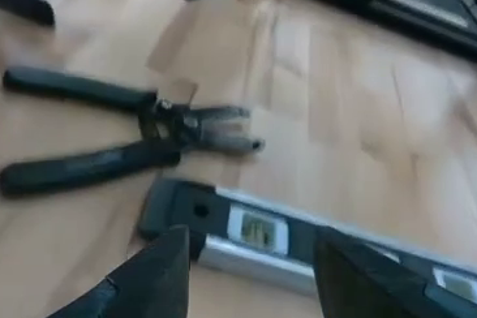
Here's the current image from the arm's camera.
**Question:** Which thirds line could the grey-and-black handle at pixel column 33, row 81 reach without crossing the centre of the frame: right or left?
a: right
b: left
**Answer:** b

**Question:** Relative to the grey-and-black handle, is the camera's pointing error a rightward one?
a: no
b: yes
**Answer:** b

